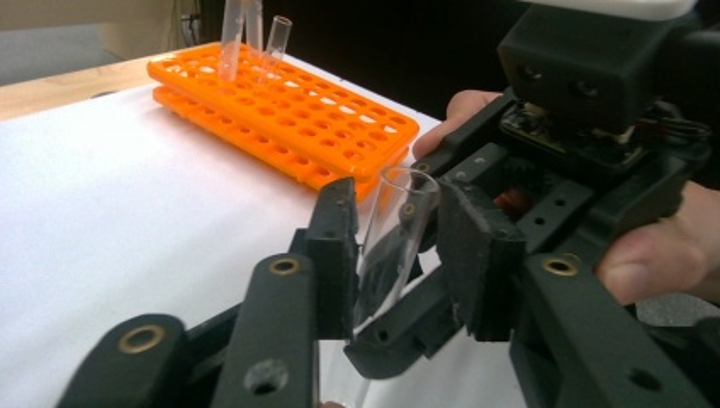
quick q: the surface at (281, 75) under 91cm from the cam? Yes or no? Yes
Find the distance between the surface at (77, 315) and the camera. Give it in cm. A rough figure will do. 20
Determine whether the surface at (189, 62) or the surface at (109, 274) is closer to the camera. surface at (109, 274)
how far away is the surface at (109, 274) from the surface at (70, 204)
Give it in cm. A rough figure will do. 7
